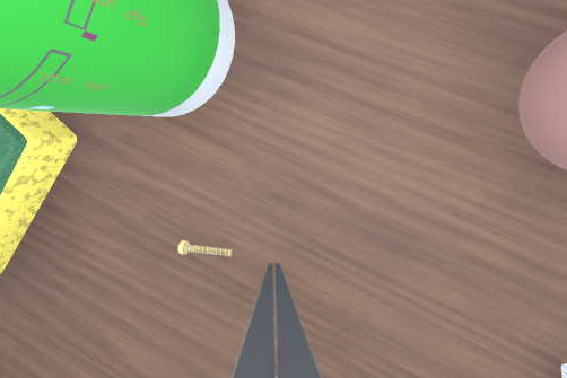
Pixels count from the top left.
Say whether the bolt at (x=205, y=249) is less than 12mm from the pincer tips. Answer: No
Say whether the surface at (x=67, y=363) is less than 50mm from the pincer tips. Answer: No
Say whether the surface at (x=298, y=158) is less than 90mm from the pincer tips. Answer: Yes
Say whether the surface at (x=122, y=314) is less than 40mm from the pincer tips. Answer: No
